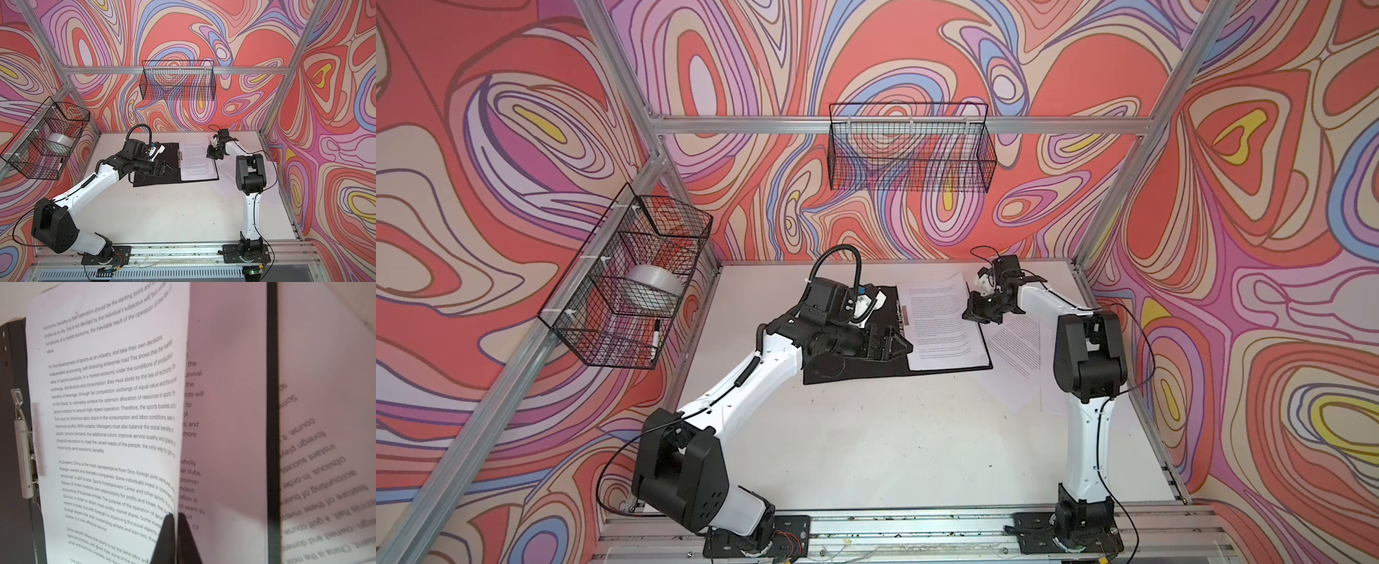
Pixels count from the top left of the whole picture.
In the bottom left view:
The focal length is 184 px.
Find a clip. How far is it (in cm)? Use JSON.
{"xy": [23, 448], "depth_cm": 20.9}
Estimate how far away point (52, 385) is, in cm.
17.5
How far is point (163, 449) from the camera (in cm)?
12.2
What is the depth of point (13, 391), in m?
0.213
